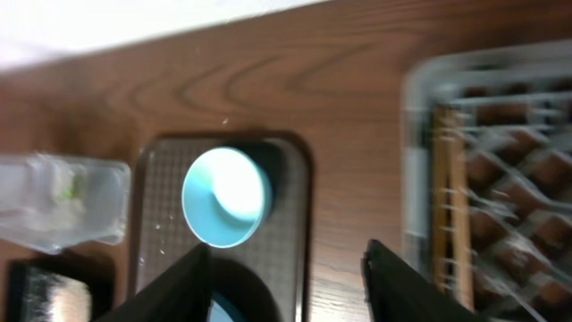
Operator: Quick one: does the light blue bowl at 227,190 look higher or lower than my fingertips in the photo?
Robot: higher
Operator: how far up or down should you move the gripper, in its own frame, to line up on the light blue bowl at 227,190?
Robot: 13.5 centimeters down
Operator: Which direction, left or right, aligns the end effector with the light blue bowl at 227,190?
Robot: left
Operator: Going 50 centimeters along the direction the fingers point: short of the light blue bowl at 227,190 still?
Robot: no
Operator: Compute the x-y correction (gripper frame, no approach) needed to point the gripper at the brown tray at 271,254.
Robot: 1.7 centimeters left and 19.2 centimeters down
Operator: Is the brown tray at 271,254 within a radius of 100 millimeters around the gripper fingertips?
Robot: no
